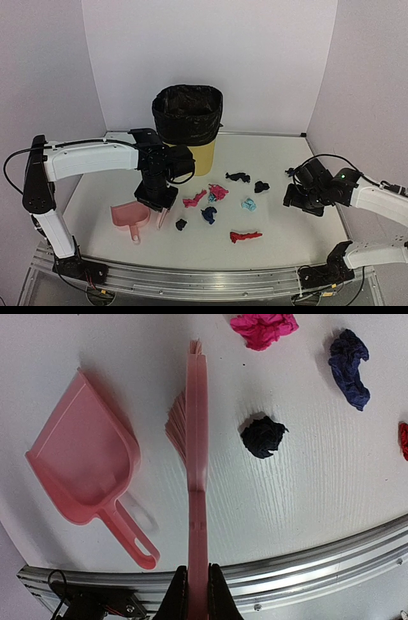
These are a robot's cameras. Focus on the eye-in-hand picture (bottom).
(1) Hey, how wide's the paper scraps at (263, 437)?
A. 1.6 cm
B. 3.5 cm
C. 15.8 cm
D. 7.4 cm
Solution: B
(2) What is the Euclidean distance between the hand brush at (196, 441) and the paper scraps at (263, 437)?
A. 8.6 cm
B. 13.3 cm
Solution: A
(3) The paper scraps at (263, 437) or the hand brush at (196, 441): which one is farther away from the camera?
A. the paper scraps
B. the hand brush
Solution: A
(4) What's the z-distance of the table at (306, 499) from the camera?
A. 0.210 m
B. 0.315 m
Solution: A
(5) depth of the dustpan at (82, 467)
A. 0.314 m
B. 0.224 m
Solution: B
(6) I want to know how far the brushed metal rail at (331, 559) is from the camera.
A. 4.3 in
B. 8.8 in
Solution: B
